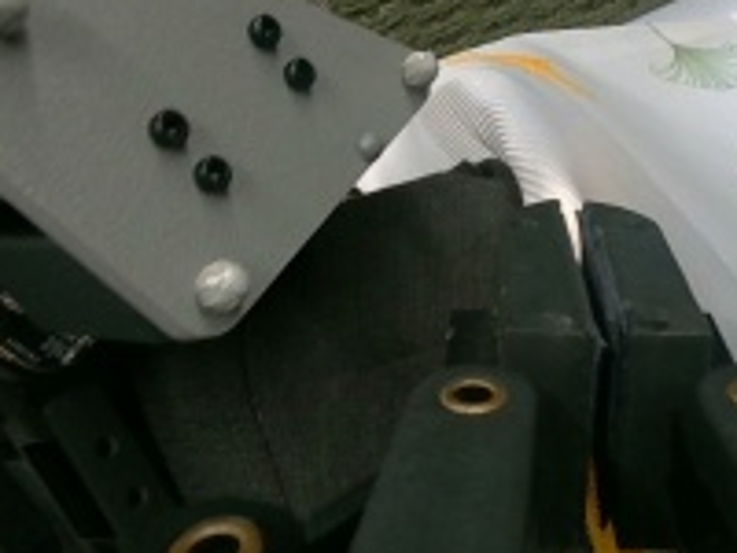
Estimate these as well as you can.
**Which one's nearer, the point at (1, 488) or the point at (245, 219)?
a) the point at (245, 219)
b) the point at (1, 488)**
a

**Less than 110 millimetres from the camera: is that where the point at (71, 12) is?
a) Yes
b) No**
a

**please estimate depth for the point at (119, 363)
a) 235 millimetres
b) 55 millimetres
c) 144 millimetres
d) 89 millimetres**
c

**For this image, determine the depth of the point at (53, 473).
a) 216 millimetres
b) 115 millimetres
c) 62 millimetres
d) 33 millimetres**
b

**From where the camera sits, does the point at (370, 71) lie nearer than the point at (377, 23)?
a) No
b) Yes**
b

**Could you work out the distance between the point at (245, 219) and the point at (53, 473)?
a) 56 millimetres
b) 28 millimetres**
a

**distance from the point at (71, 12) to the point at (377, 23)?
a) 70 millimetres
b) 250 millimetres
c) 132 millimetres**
b

